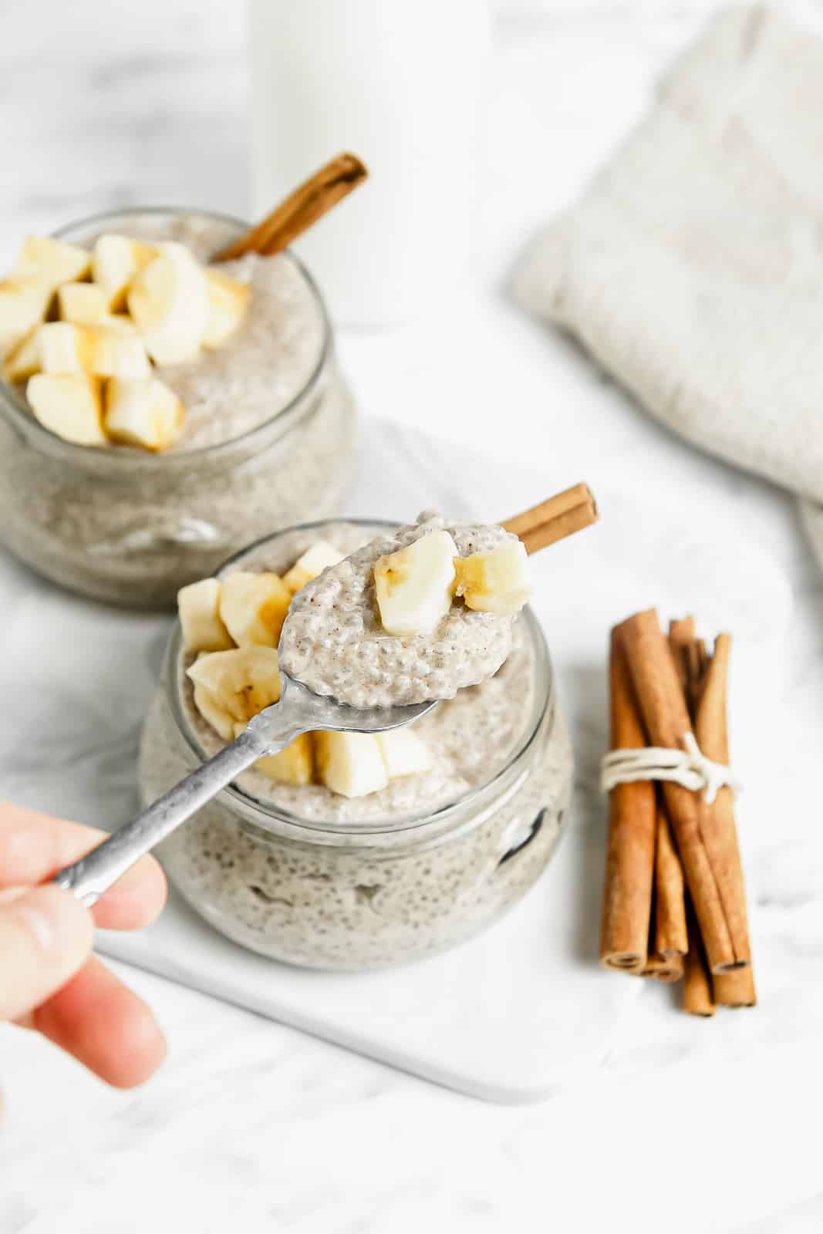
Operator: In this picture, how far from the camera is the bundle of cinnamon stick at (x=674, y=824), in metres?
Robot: ~0.477 metres.
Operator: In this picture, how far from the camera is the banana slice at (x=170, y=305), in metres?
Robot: ~0.489 metres.
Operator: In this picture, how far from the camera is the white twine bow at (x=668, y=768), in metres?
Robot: ~0.478 metres.
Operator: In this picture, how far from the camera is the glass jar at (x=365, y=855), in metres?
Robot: ~0.432 metres.
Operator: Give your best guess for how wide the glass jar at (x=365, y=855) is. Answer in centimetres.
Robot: ~9.1 centimetres.
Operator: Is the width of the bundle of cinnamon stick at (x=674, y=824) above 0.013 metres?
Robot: Yes.
